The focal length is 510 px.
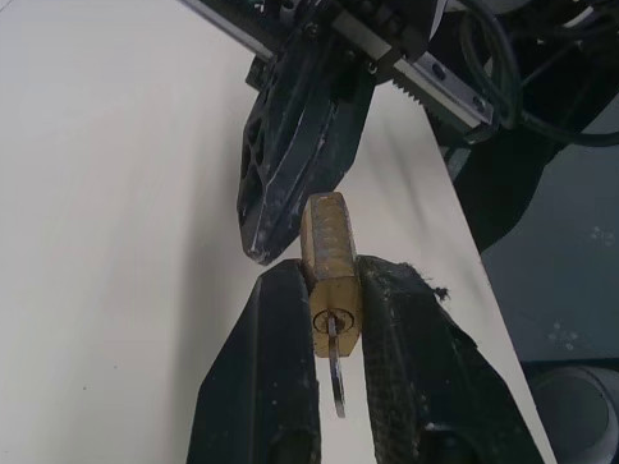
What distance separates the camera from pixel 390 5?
0.463ft

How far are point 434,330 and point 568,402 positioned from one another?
0.346 meters

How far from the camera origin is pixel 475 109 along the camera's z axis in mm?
165

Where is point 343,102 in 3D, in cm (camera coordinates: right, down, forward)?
(1.0, -3.7, 14.4)

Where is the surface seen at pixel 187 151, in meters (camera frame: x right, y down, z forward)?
(-0.083, -0.055, 0.340)

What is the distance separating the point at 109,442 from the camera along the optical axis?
19.6 cm

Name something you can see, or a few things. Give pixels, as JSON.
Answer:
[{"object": "key", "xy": [338, 370]}]

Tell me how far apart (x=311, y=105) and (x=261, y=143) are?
17 millimetres

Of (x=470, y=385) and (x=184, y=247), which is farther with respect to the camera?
(x=184, y=247)

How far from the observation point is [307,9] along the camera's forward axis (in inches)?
5.94

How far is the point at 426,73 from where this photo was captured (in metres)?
0.156

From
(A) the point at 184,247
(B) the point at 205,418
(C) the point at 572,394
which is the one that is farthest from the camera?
(C) the point at 572,394

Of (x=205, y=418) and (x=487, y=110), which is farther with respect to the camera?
(x=487, y=110)

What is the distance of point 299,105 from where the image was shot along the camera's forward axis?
5.29 inches

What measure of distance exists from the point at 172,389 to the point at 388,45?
163 mm

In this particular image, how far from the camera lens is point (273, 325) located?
74mm

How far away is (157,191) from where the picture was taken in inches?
12.06

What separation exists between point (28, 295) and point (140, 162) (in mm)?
117
